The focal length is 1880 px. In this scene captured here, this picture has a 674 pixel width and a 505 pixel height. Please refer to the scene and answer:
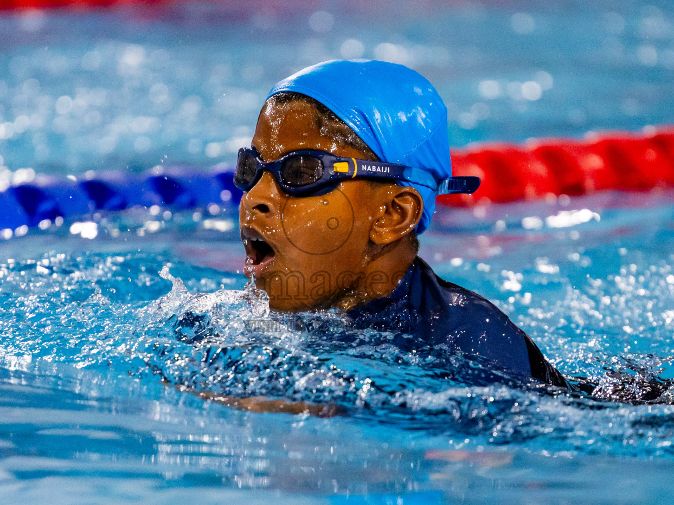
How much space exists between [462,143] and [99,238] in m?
3.76

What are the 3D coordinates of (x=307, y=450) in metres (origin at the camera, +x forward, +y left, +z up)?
(3.57, 0.06, -0.38)

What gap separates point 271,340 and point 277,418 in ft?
1.50

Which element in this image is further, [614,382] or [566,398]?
[614,382]

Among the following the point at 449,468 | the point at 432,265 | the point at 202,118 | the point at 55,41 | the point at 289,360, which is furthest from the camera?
the point at 55,41

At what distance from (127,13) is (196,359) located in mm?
11047

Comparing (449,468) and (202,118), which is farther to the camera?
(202,118)

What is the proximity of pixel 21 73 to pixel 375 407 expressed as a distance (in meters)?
9.16

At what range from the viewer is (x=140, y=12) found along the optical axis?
15090 millimetres

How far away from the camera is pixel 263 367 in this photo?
4.15 meters

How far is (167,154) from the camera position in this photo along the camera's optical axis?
10.2 meters

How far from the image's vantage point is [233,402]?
13.2 feet

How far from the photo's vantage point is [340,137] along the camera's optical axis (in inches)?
168

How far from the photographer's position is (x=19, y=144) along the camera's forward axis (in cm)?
1031

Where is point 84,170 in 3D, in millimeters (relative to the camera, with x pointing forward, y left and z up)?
(9539, 1278, 416)

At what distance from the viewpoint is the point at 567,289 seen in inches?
270

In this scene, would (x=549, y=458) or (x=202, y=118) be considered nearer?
(x=549, y=458)

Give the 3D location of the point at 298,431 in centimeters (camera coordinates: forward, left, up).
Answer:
(376, 8, -36)

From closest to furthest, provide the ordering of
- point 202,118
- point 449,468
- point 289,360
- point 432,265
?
point 449,468
point 289,360
point 432,265
point 202,118

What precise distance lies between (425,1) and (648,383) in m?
11.8

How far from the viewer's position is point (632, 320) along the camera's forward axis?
6279mm

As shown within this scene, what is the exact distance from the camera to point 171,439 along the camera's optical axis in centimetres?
365

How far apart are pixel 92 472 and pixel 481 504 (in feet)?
2.39
